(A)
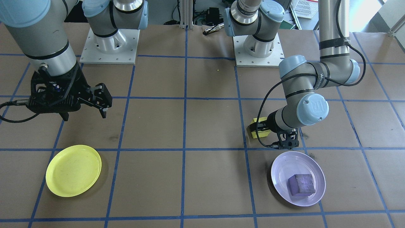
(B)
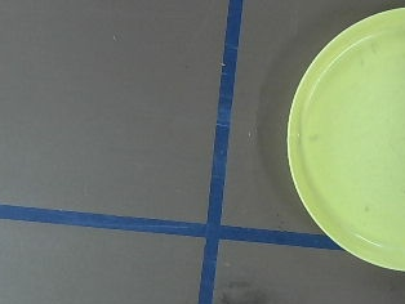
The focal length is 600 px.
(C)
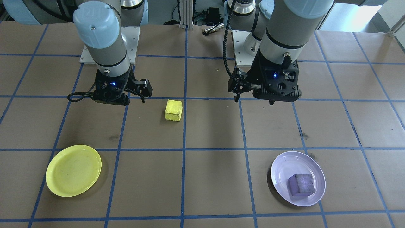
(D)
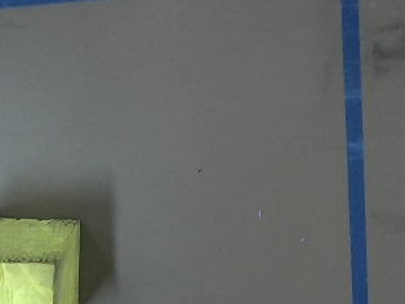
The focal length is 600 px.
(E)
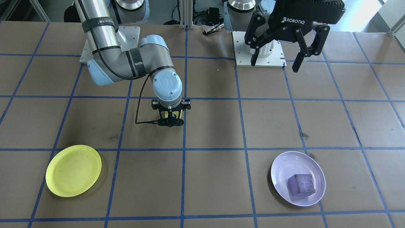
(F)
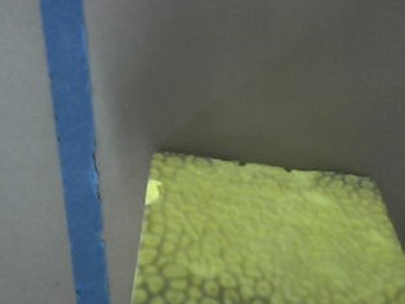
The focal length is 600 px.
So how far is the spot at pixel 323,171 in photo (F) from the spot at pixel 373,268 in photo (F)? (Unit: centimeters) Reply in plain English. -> From the spot at pixel 323,171 in photo (F) to the spot at pixel 373,268 in photo (F) it is 4.2 cm.
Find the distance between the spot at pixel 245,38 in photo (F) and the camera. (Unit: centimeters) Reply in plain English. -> Relative to the camera, the spot at pixel 245,38 in photo (F) sits at a depth of 14.3 cm.
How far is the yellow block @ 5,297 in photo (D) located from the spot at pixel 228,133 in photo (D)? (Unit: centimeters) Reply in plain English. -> The segment joining the yellow block @ 5,297 in photo (D) and the spot at pixel 228,133 in photo (D) has a length of 14.5 cm.
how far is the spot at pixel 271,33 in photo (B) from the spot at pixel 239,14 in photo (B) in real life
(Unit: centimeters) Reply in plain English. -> The vector from the spot at pixel 239,14 in photo (B) to the spot at pixel 271,33 in photo (B) has a length of 2.6 cm.
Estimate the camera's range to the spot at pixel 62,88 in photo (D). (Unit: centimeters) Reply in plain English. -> The z-distance from the camera to the spot at pixel 62,88 in photo (D) is 33.3 cm.
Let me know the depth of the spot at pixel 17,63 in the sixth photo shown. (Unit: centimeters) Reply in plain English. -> Looking through the camera, the spot at pixel 17,63 in the sixth photo shown is about 14.6 cm away.
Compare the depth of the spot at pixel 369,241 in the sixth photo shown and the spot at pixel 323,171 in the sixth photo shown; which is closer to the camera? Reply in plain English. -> Looking at the spot at pixel 369,241 in the sixth photo shown and the spot at pixel 323,171 in the sixth photo shown, the camera sits closer to the spot at pixel 369,241 in the sixth photo shown.
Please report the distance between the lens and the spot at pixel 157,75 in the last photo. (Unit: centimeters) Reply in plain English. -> Seen from the camera, the spot at pixel 157,75 in the last photo lies at a depth of 14.8 cm.
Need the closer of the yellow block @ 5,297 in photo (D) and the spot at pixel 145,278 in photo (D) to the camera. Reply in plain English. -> In the comparison between the yellow block @ 5,297 in photo (D) and the spot at pixel 145,278 in photo (D), the closer to the camera is the yellow block @ 5,297 in photo (D).
